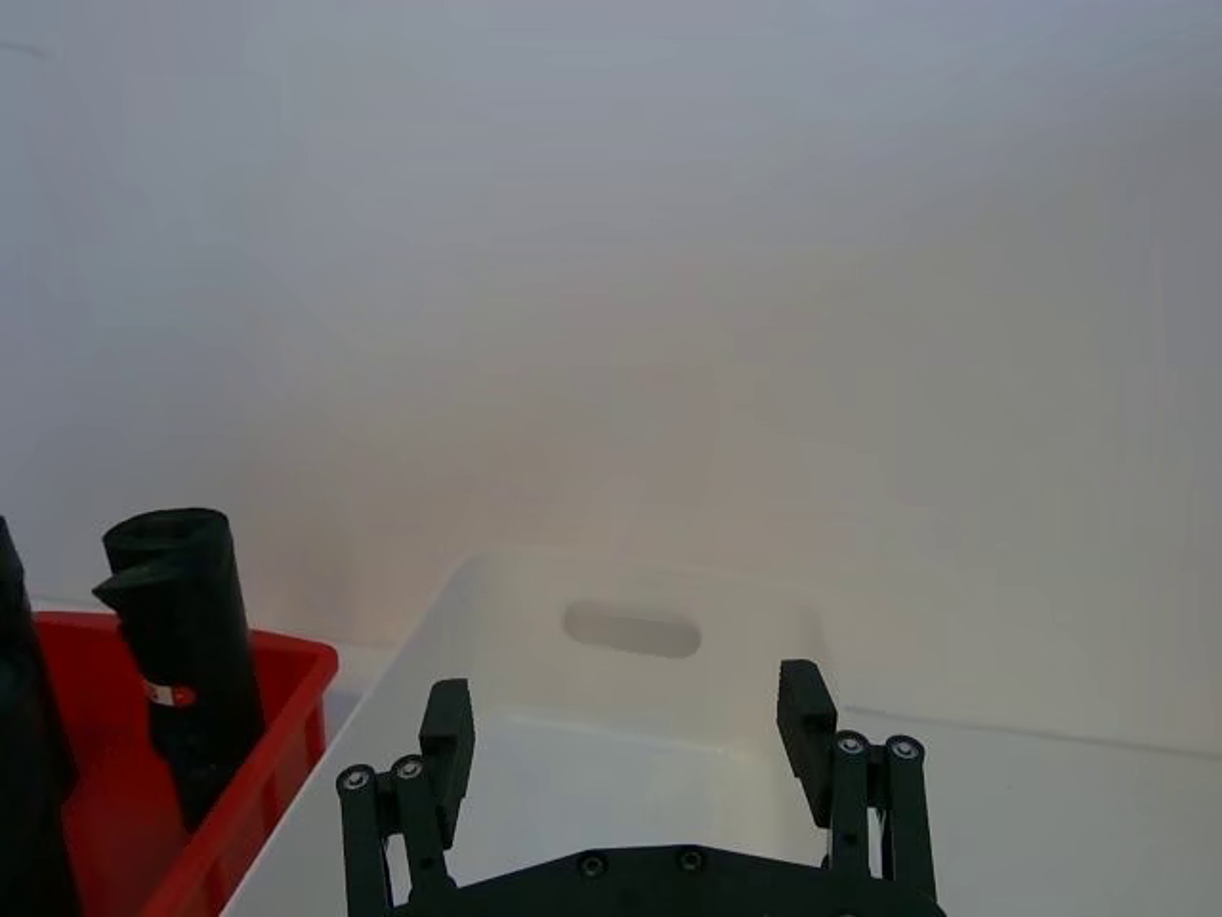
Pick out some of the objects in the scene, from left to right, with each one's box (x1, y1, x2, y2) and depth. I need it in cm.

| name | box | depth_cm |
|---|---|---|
| red plastic bin | [36, 611, 338, 917] | 35.6 |
| black plastic bag roll | [94, 508, 263, 829] | 30.3 |
| white plastic bin | [256, 548, 827, 917] | 43.9 |

